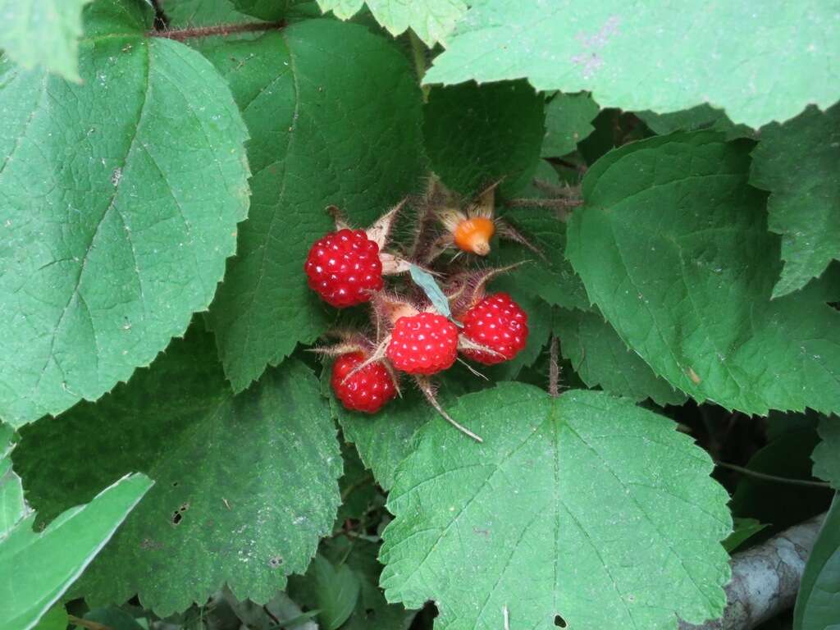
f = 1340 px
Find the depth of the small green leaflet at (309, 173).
234 mm
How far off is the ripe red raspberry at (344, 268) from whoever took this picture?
225 mm
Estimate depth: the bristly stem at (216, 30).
240 mm
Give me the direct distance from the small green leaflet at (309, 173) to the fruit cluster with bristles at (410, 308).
29 mm
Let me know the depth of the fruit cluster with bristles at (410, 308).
231 mm
